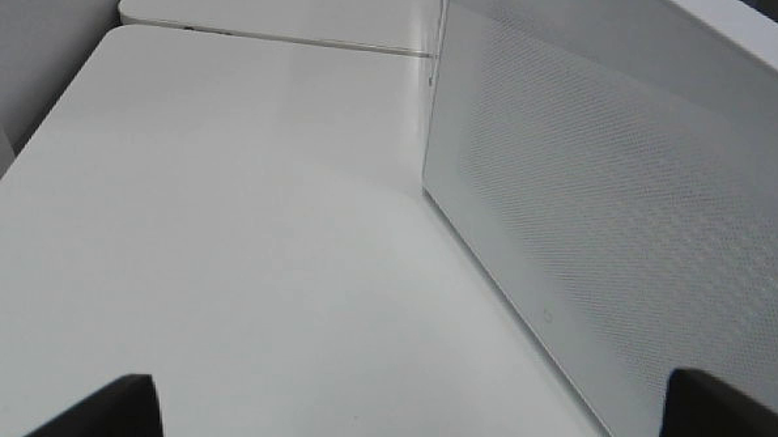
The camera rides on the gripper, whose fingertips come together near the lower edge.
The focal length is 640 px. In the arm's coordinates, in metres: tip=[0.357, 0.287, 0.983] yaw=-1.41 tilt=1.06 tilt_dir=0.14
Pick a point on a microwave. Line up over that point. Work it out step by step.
Microwave: at (628, 228)
Spot straight below the gripper: below the image
Error right in the image ≈ 0.115 m
Error up in the image ≈ 0.164 m
Image right, in the arm's axes = (cos(yaw), sin(yaw)) = (cos(-1.41), sin(-1.41)) = (0.160, -0.987)
Image up, in the arm's axes = (-sin(yaw), cos(yaw)) = (0.987, 0.160)
Move = error right × image right + error up × image up = 0.115 × (0.160, -0.987) + 0.164 × (0.987, 0.160) = (0.180, -0.087) m
New position = tip + move = (0.357, 0.287) + (0.180, -0.087) = (0.537, 0.200) m
Length of the move = √(0.180² + (-0.087)²) = 0.200 m
Already lined up (within 0.02 m)? 0.200 ≥ 0.02, so no
